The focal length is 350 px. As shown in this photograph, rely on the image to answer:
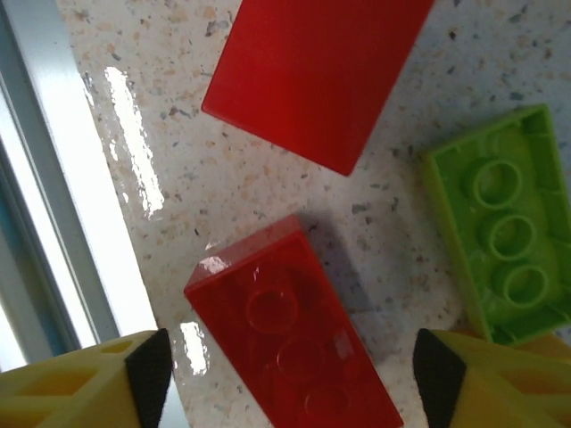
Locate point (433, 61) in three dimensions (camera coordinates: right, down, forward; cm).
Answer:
(4.0, -4.3, 9.5)

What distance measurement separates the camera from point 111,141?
0.096 meters

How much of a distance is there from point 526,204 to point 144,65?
111mm

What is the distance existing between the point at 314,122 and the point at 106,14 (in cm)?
6.5

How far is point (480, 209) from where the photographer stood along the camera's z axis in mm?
98

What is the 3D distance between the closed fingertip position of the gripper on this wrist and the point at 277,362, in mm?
6

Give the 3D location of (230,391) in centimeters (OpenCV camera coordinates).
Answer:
(-1.9, 5.9, 11.7)

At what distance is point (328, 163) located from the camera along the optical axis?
0.224 ft

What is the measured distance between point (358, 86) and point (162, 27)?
0.187ft

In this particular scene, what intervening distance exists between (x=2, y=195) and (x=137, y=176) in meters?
0.049

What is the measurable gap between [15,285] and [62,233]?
0.021 m

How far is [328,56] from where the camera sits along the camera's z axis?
0.209 ft

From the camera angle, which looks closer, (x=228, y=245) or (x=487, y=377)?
(x=487, y=377)

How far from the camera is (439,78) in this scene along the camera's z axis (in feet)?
0.314

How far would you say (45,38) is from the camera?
9.4 cm

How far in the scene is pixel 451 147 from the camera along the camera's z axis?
8.7 centimetres

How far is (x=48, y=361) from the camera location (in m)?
0.072

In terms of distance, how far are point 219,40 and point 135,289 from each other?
79 mm

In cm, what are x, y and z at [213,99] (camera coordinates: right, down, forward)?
(-1.4, -2.2, 6.5)

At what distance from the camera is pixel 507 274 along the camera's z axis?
9.8 centimetres

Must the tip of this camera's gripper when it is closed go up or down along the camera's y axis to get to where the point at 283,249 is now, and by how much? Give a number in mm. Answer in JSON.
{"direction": "up", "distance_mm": 27}

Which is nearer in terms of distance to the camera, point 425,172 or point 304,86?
point 304,86

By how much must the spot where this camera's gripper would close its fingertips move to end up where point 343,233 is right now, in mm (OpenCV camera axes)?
(15, -30, 12)

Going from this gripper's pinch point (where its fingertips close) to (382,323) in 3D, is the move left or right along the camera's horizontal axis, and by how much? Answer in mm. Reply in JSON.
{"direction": "right", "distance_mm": 30}
